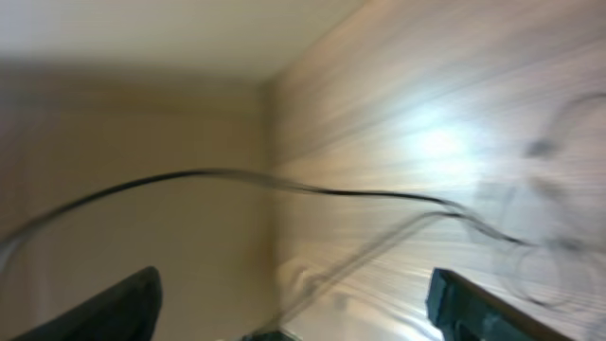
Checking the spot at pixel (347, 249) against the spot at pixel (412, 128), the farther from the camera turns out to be the spot at pixel (347, 249).
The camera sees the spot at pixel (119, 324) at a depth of 7.2 cm.
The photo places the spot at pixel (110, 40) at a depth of 66.0 cm.
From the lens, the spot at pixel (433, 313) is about 9.4 cm away.
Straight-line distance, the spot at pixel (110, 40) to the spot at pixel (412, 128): 65.5 cm.
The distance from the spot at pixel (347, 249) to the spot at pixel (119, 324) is 65.4 cm.
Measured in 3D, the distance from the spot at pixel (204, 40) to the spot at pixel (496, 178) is 64.4 cm.
